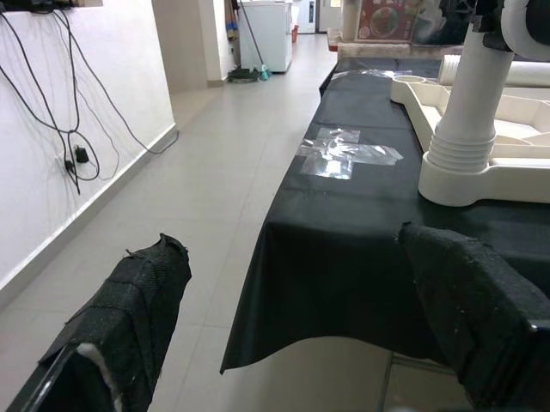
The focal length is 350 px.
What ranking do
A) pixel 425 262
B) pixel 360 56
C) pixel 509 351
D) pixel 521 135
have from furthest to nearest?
pixel 360 56 > pixel 521 135 > pixel 425 262 > pixel 509 351

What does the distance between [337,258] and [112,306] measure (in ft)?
0.74

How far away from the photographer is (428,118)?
0.44 meters

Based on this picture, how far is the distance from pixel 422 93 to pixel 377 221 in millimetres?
354

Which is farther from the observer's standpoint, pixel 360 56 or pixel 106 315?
pixel 360 56

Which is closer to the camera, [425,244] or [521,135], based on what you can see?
[425,244]

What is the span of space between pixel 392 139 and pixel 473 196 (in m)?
0.17

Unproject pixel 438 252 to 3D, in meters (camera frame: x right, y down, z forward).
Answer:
(0.038, 0.011, 0.083)

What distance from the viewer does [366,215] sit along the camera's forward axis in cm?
30.5

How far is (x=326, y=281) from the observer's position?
28.8 centimetres

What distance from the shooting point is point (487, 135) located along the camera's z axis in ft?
0.91

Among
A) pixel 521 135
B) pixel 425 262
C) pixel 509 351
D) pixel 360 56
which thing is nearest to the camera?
pixel 509 351

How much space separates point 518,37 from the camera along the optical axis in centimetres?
21.7

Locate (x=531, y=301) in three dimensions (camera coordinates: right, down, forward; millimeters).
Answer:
(45, 17, 62)

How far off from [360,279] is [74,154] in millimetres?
1515

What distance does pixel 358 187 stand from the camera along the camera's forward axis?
1.140 feet

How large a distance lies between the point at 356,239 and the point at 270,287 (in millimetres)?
81

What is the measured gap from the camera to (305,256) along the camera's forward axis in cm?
28.5

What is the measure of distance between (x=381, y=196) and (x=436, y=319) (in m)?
0.26

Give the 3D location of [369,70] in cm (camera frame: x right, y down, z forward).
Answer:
(21.1, -30.8, 79.3)

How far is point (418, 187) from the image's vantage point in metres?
0.34

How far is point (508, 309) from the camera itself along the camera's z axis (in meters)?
0.06

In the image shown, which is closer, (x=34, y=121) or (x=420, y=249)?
(x=420, y=249)
